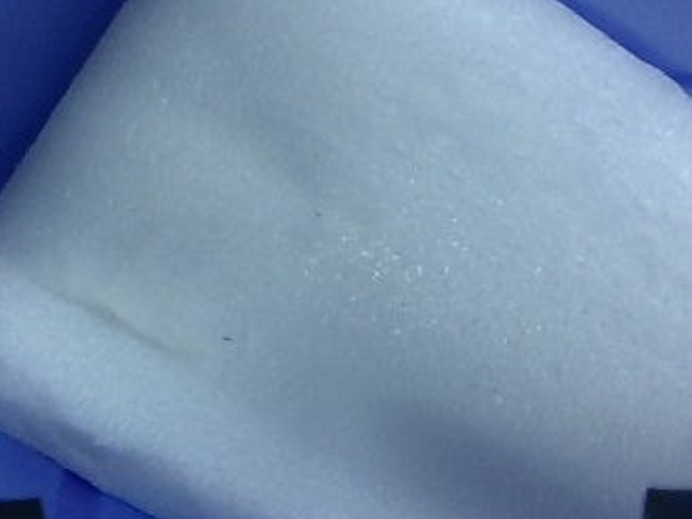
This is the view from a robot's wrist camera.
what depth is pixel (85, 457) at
roughly 9.8 inches
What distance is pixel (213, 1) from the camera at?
roughly 9.4 inches
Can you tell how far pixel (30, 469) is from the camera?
roughly 9.5 inches
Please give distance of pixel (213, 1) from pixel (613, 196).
roughly 4.6 inches
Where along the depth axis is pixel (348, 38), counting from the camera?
roughly 9.6 inches
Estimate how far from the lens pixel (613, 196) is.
roughly 10.4 inches
